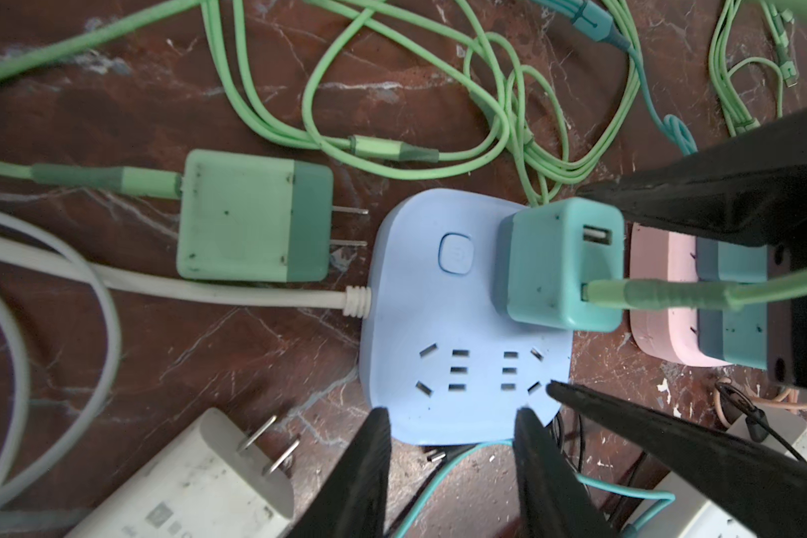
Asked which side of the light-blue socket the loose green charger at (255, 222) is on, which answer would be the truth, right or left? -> Left
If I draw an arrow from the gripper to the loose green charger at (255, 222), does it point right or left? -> Left
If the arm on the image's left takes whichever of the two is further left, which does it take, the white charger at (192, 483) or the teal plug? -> The white charger
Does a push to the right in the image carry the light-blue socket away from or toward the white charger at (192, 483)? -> Away from
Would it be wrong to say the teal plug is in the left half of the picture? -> Yes
